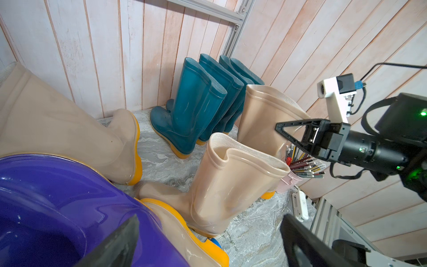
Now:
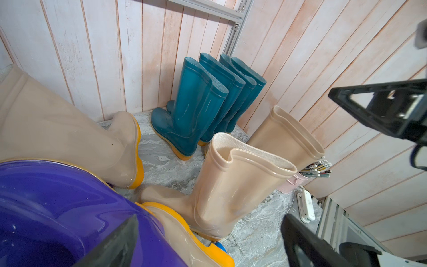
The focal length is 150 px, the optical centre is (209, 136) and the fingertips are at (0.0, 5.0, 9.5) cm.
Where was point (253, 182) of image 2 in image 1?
[248, 181]
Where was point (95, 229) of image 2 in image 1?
[95, 221]
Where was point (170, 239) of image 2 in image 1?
[167, 233]
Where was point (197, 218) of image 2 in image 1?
[194, 215]
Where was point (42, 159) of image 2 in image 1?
[45, 153]
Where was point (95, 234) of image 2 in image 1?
[95, 224]
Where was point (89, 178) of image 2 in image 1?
[90, 173]
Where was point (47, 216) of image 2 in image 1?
[50, 207]
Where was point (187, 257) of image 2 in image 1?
[184, 251]
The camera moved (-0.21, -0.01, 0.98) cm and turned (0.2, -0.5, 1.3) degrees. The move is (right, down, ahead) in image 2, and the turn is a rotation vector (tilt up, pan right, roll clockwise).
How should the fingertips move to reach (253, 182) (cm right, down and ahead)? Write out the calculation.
In image 1: (248, 181)
Lens distortion: small
Without the rotation = (248, 181) rotated by (-0.2, 0.5, -1.3) degrees = (250, 181)
Shift in x = 250 - 253 = -3 px, too small to triangulate
Estimated depth ≈ 24.4 cm
Right of the camera ≈ 7.2 cm
Down from the camera ≈ 7.0 cm
Offset = (right, down, depth) - fingertips = (7.2, 7.0, 24.4) - (0.0, 5.0, 9.5) = (7.2, 2.0, 14.9) cm
Would the fingertips close on that exact spot? no
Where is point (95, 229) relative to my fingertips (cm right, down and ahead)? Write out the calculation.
In image 1: (95, 221)
Lens distortion: small
Without the rotation = (95, 221) rotated by (-0.2, 0.5, -1.3) degrees = (99, 224)
Shift in y = 224 - 229 = -5 px, too small to triangulate
Estimated depth ≈ 17.4 cm
Right of the camera ≈ -13.4 cm
Down from the camera ≈ 10.2 cm
Offset = (right, down, depth) - fingertips = (-13.4, 10.2, 17.4) - (0.0, 5.0, 9.5) = (-13.4, 5.2, 7.9) cm
Would the fingertips close on that exact spot? no
